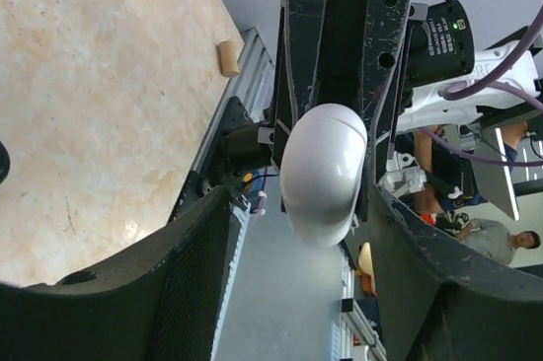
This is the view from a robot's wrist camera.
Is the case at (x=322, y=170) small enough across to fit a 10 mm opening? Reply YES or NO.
NO
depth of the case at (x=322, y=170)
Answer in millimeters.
127 mm
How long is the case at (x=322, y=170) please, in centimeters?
4.8 cm
